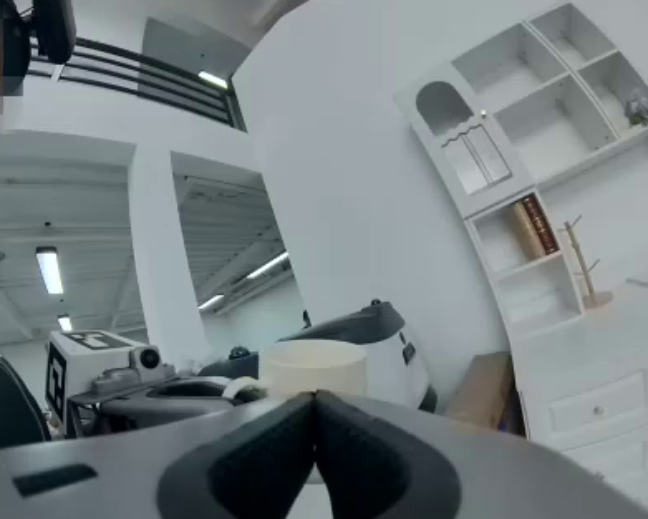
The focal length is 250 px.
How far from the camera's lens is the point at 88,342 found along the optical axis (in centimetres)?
15.5

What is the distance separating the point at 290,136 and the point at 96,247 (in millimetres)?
2571

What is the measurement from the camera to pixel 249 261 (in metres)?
4.23

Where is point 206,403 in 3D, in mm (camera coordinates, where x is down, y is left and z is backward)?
(84, 69, -125)

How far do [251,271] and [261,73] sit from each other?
3.27 meters

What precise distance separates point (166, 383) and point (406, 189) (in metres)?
1.31

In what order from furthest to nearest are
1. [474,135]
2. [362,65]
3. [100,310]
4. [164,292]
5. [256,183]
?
[100,310]
[256,183]
[362,65]
[164,292]
[474,135]

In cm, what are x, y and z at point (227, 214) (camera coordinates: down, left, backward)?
(-52.5, 110.8, -277.2)

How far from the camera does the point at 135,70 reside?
1515mm

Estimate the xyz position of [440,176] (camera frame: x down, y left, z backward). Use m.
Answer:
(-0.410, -0.569, -1.149)

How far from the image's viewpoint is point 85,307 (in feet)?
10.98

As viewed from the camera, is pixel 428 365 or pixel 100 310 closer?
pixel 428 365

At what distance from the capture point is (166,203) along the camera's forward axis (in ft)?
4.00

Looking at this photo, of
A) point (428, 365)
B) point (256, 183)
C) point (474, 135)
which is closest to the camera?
point (474, 135)

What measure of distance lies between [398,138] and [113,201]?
8.029 feet

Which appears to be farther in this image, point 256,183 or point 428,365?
point 256,183

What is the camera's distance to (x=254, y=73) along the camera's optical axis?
6.615ft

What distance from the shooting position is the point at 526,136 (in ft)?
2.96

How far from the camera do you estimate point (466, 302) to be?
108.8 centimetres

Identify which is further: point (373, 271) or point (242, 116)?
point (242, 116)

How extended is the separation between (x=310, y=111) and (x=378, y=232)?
1.00m

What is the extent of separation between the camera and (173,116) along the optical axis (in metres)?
1.45

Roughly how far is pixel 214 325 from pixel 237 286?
4.879ft
